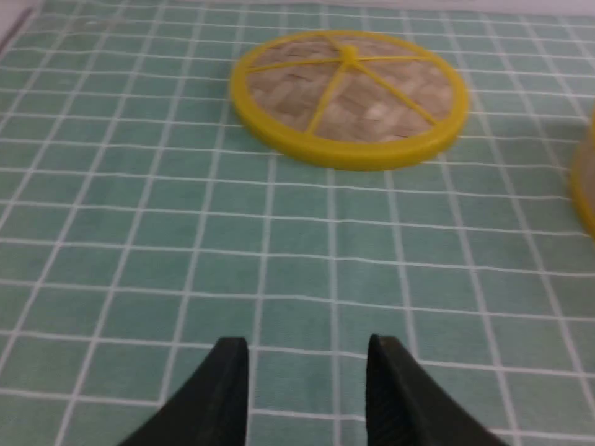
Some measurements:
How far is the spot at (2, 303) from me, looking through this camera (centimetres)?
36.3 cm.
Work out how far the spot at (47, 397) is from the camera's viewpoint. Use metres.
It's about 0.315 m away.
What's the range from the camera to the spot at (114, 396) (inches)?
About 12.5 in.
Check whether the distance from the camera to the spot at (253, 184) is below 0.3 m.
no
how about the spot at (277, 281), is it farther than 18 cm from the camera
yes
